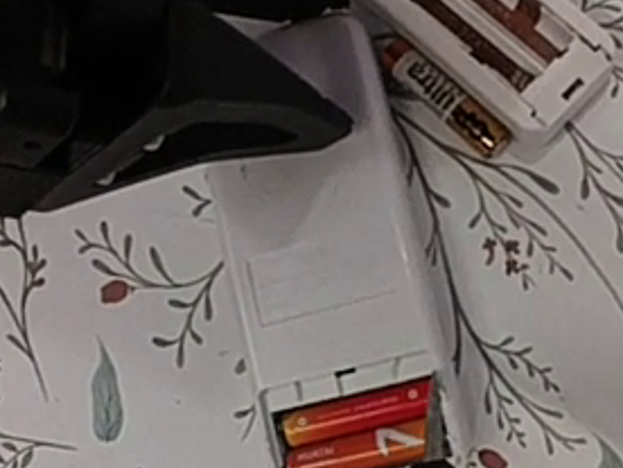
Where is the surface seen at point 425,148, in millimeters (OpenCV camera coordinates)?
(32, -24, 216)

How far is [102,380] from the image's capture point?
237 millimetres

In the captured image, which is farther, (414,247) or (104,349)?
(104,349)

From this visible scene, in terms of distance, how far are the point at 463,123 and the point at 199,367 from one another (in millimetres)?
104

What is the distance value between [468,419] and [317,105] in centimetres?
9.2

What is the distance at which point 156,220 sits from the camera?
23.8 cm

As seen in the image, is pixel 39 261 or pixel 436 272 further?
pixel 39 261

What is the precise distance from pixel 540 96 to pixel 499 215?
0.036m

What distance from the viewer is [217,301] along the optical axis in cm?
22.8

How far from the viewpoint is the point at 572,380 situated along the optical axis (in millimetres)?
196

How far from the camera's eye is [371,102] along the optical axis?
0.670ft

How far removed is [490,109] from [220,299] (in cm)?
9.5

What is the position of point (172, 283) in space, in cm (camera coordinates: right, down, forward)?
(-4.2, 1.5, 23.3)

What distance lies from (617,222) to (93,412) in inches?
6.64

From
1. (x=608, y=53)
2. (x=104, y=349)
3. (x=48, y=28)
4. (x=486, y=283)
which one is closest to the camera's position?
(x=48, y=28)

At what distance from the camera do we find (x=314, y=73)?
8.23 inches

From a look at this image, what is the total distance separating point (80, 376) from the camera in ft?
0.785

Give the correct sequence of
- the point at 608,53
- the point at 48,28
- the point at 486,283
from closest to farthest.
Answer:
the point at 48,28 → the point at 608,53 → the point at 486,283

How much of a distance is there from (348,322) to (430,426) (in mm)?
34

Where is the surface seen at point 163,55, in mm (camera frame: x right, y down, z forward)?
(-26, -31, 131)

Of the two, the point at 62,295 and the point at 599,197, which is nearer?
the point at 599,197

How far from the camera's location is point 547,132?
0.641 ft

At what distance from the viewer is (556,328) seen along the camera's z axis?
0.652 feet
